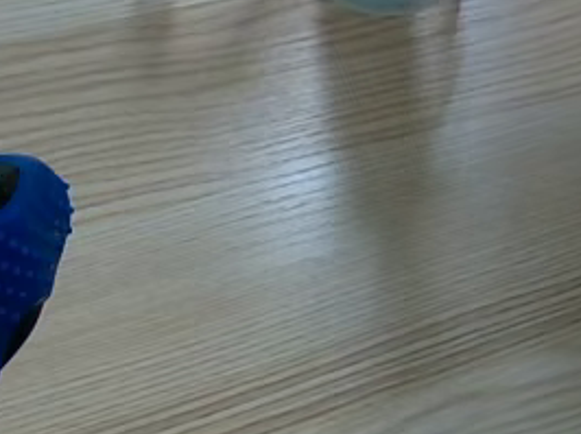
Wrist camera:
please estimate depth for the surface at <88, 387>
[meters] 0.279 m
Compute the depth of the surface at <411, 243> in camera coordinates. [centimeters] 30.5 cm
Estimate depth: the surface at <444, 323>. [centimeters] 29.5 cm
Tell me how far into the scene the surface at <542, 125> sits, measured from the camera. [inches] 12.9 in
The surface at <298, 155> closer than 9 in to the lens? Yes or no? no
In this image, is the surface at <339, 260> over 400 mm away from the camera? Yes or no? no
